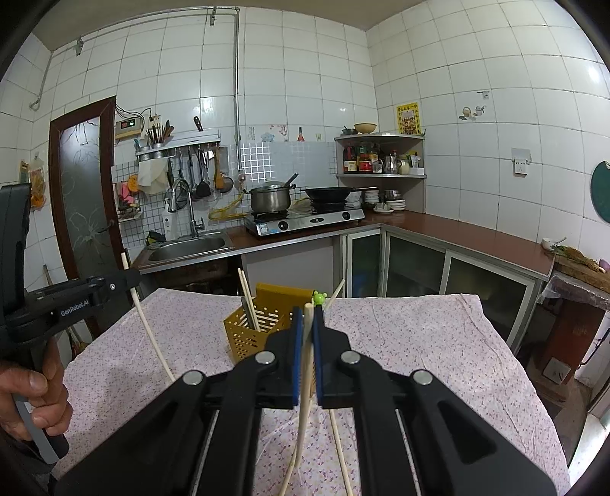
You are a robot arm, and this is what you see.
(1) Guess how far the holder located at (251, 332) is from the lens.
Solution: approx. 34.1 cm
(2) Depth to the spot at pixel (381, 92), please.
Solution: approx. 179.9 cm
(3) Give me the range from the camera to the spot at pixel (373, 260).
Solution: approx. 156.4 cm
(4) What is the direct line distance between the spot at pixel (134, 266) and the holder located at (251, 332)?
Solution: approx. 100.6 cm
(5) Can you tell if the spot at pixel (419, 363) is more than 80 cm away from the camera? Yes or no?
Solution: no
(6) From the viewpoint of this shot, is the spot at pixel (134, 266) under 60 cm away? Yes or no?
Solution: no
